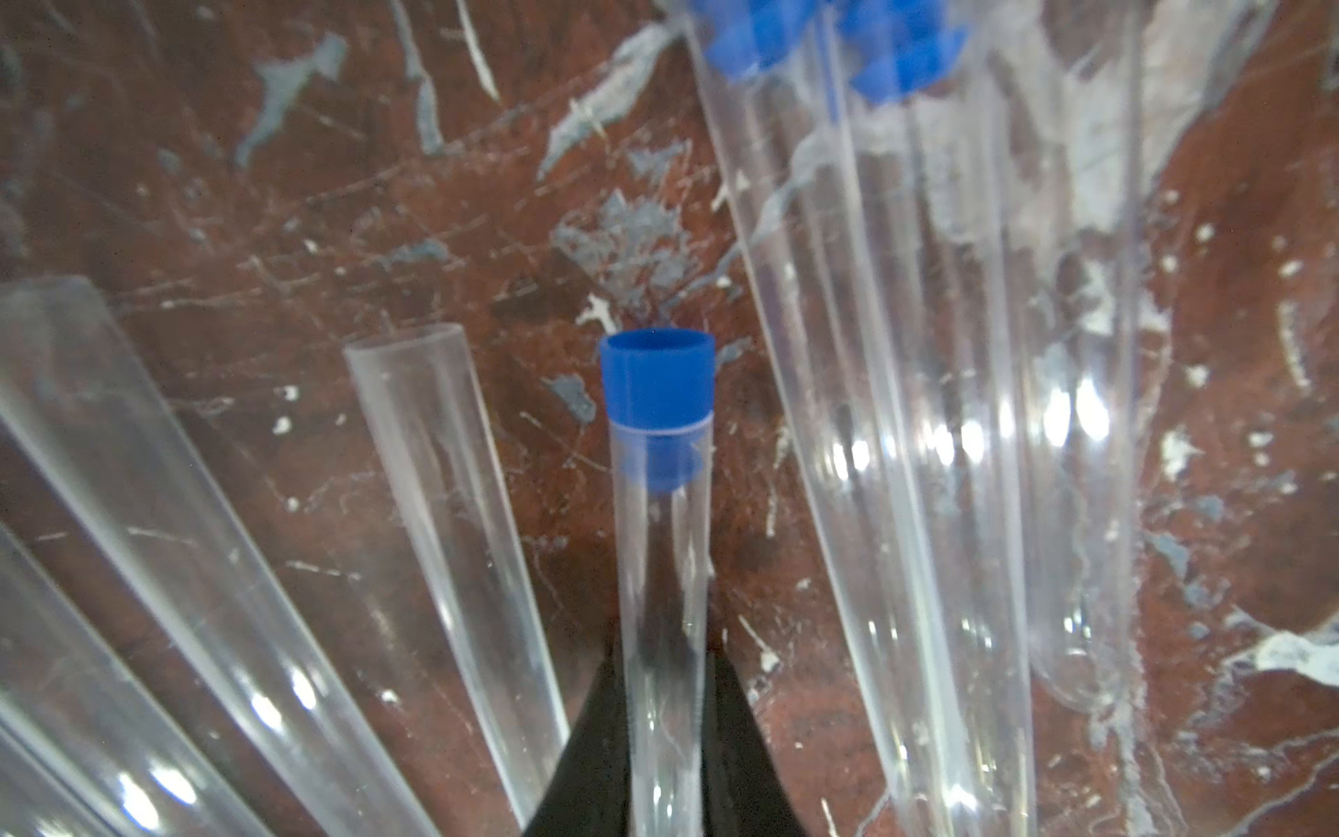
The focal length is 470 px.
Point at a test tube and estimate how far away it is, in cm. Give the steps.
Location: (467, 483)
Edges: (429, 587), (525, 557)
Span in the image = √((525 − 429)² + (587 − 557)²) = 101 px
Physical span ≈ 1.9 cm
Depth = focal length × physical span ÷ span in the image = 470 × 1.9 ÷ 101 = 8.8 cm
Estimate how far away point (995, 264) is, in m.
0.066
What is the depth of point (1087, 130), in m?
0.062
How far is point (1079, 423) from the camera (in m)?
0.075
